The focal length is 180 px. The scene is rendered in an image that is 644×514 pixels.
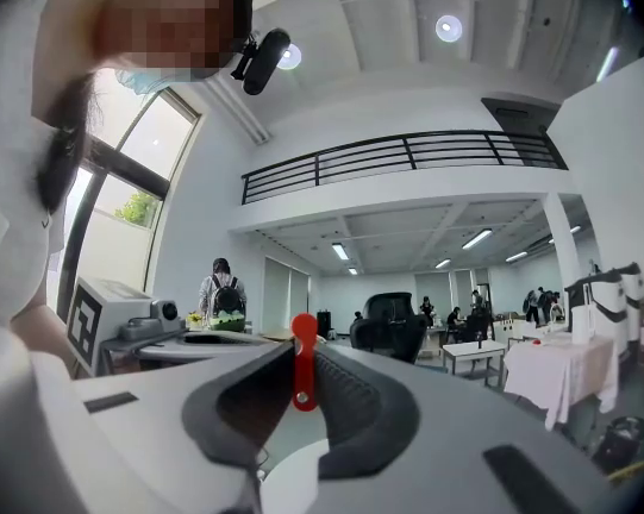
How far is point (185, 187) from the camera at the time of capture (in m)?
2.06

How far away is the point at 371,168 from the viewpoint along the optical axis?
2559 mm

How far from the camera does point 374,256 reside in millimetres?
4880

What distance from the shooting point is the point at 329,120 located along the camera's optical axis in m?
2.98

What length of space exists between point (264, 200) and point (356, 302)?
12.464 ft

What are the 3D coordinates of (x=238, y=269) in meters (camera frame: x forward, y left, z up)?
(2.998, 1.481, -0.223)

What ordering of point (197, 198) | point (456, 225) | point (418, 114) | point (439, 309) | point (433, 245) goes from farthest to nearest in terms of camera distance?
point (439, 309), point (433, 245), point (456, 225), point (418, 114), point (197, 198)

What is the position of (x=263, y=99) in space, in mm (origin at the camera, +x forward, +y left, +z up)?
(2904, 1164, 3284)

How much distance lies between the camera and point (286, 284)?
4704mm

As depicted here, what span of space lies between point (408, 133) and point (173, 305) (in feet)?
11.44

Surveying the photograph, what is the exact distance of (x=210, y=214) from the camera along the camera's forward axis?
2478mm

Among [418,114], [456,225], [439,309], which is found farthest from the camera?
[439,309]

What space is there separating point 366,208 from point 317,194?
72.1cm

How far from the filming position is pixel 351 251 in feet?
14.13

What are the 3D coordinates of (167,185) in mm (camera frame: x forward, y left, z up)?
(1964, 2205, 1048)

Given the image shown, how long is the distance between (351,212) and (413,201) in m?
0.84

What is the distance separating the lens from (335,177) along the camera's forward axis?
269.5 centimetres

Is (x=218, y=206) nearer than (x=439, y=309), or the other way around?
(x=218, y=206)

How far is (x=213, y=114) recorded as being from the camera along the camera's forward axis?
2427 millimetres

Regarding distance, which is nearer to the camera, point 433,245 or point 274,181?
point 274,181

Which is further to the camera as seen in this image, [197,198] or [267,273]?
[267,273]

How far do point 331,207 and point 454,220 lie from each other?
2156mm

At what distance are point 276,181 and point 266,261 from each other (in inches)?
72.21
